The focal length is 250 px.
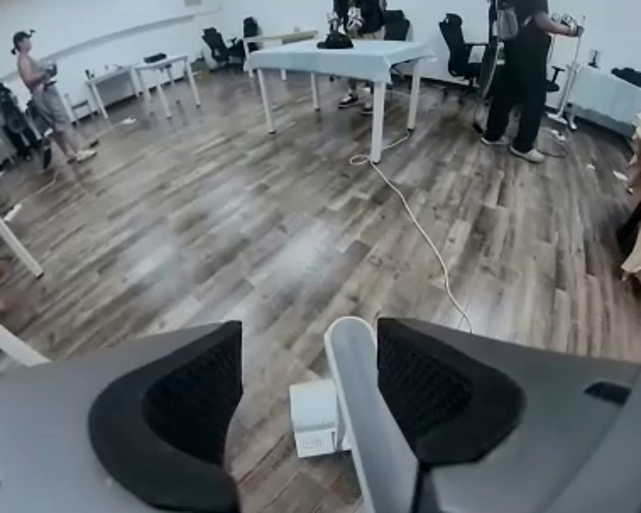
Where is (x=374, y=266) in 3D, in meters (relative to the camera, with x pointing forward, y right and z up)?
(1.194, 0.251, -0.051)

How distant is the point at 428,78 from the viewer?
3.13 m

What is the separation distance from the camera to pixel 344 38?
4.400 feet

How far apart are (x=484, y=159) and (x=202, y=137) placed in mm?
2653

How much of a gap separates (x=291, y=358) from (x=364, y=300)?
0.37 m

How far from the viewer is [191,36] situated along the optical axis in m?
4.23

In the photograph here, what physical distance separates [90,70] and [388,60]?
586.4 cm

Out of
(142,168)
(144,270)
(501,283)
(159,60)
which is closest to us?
(501,283)

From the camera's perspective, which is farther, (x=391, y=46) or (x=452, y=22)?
(x=452, y=22)

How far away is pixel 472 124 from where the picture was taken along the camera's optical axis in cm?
214.6

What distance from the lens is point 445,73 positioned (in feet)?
9.54

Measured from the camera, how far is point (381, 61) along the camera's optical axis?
3.814 ft

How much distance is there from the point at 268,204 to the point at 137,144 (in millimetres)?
2149

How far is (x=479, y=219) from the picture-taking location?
4.419 feet

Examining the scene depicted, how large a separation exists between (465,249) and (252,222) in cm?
115.6

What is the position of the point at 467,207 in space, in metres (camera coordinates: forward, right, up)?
(1.412, 0.892, 0.264)

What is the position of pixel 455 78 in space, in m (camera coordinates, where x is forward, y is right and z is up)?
(2.886, 2.033, 2.479)

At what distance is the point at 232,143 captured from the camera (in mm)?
2137

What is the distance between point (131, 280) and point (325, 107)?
8.536ft

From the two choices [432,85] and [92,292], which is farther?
[432,85]

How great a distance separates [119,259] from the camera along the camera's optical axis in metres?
1.27

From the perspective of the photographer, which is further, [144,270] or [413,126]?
[413,126]

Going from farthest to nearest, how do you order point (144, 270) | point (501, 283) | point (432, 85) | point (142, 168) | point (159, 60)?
point (432, 85)
point (159, 60)
point (142, 168)
point (144, 270)
point (501, 283)
